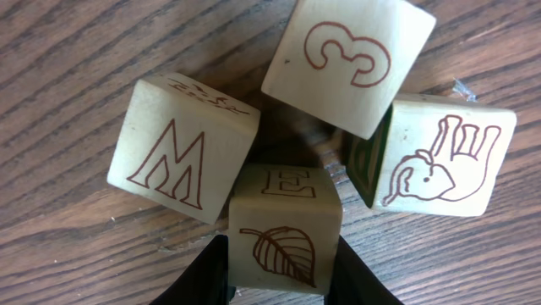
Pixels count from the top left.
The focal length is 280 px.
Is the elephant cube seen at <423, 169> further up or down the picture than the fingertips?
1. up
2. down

1. up

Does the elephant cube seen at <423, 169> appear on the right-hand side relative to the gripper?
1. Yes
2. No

1. Yes

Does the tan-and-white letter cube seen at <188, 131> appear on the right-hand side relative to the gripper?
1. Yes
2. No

2. No

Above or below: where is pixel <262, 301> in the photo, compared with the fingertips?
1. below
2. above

1. below

